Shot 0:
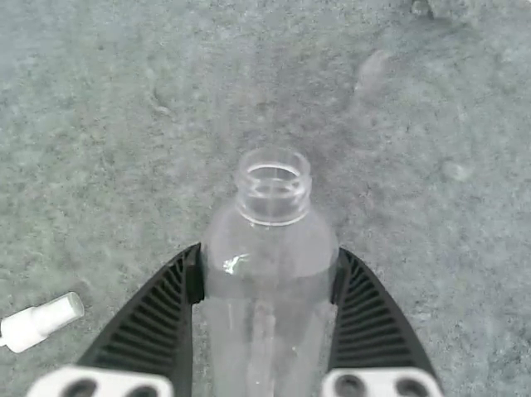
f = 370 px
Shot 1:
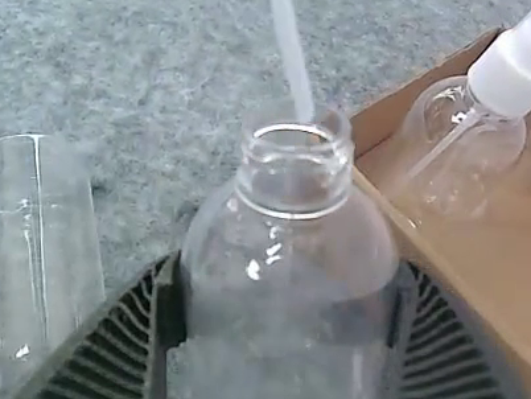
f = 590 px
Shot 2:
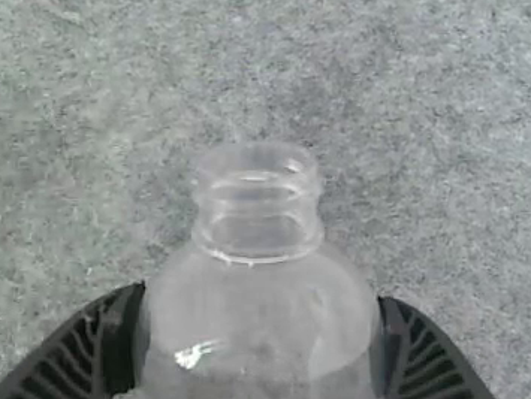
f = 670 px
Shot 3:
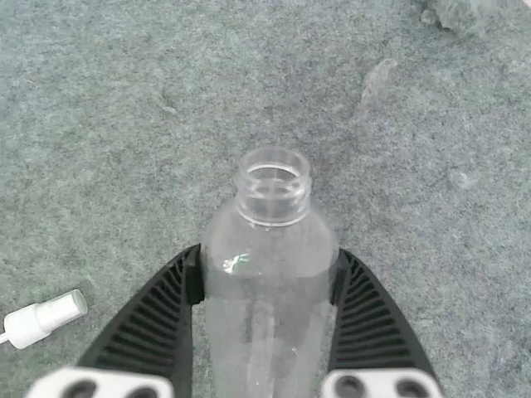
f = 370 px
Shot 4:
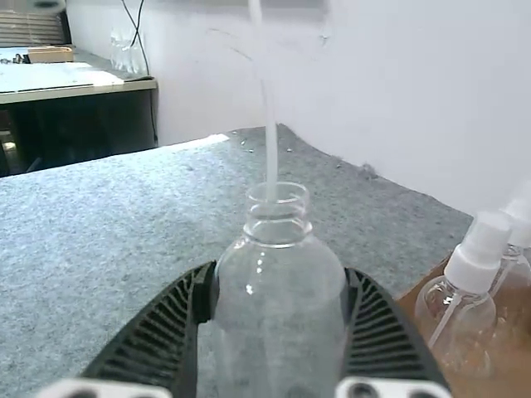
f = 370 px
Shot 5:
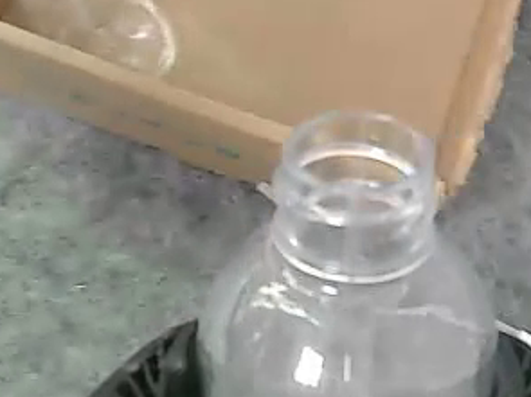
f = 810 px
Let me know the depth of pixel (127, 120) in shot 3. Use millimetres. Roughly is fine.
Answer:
approximately 289 millimeters
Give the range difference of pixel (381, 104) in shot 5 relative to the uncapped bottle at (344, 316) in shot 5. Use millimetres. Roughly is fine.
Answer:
approximately 159 millimeters
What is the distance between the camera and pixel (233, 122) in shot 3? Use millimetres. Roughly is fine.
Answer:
approximately 294 millimeters
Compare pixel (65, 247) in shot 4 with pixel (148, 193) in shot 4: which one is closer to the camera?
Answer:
pixel (65, 247) in shot 4
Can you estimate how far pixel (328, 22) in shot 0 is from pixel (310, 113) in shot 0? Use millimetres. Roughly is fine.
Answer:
approximately 91 millimeters
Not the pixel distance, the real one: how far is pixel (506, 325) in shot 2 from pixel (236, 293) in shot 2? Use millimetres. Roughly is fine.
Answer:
approximately 169 millimeters
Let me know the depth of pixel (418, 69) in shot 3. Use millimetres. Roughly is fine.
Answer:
approximately 320 millimeters
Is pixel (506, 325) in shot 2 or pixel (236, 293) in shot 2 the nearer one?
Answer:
pixel (236, 293) in shot 2
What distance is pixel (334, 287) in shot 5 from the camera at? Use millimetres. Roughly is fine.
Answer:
approximately 116 millimeters
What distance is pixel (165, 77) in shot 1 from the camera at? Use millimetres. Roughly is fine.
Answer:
approximately 294 millimeters
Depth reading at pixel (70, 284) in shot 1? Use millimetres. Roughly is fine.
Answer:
approximately 232 millimeters
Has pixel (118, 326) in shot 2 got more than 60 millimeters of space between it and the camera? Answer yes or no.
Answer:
yes
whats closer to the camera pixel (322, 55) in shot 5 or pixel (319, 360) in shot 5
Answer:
pixel (319, 360) in shot 5
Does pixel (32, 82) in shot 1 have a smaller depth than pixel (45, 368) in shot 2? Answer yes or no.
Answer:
no
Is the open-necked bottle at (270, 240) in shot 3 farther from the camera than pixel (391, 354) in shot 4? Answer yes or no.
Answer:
yes
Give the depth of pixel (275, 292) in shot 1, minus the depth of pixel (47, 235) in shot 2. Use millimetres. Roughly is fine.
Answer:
-154 millimeters
